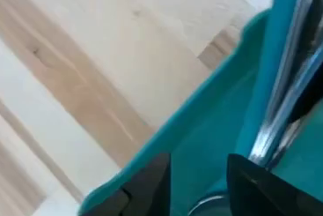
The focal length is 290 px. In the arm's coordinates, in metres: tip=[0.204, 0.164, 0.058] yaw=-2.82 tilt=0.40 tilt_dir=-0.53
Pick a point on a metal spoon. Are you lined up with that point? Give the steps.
Metal spoon: at (305, 53)
Where the gripper would land: (221, 140)
Offset right in the image ≈ 0.037 m
Offset up in the image ≈ 0.042 m
Image right, in the arm's axes = (cos(yaw), sin(yaw)) = (cos(-2.82), sin(-2.82)) = (-0.949, -0.316)
Image up, in the arm's axes = (-sin(yaw), cos(yaw)) = (0.316, -0.949)
Move = offset right * image right + offset up * image up = 0.037 * (-0.949, -0.316) + 0.042 * (0.316, -0.949) = (-0.022, -0.052) m
Target = tip + move = (0.204, 0.164) + (-0.022, -0.052) = (0.182, 0.112) m
Distance to move = sqrt((-0.022)^2 + (-0.052)^2) = 0.056 m
Lined up (within 0.02 m)? 0.056 >= 0.02, so no
